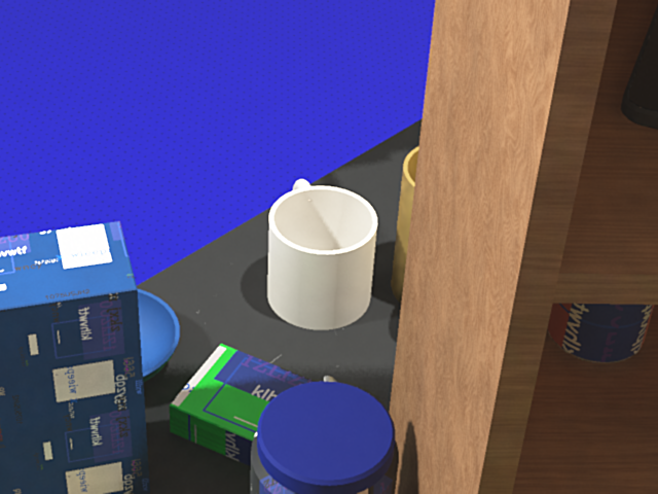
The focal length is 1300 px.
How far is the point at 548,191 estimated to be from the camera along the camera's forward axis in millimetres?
429

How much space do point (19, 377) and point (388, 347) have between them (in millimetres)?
308

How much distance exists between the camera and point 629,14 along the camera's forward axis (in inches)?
23.46

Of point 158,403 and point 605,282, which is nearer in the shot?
point 605,282

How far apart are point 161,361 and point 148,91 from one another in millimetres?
1674

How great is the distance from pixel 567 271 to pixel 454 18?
202 millimetres

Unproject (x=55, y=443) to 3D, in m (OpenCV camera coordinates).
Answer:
(-0.167, 0.120, 0.796)

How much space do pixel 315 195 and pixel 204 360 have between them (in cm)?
15.3

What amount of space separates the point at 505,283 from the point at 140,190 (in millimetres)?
1845

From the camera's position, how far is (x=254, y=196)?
228.0cm

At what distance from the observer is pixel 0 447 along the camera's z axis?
0.786 meters

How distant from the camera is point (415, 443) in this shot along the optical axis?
0.738 metres

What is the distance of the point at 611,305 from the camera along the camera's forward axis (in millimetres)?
649

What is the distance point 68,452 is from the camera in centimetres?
80.5

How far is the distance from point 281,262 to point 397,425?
6.83 inches

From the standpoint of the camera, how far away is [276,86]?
2.551 m

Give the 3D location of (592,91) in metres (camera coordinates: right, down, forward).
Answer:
(0.082, -0.049, 0.404)

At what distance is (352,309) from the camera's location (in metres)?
0.975

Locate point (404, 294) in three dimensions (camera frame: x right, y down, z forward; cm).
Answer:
(4.7, 3.0, 81.0)
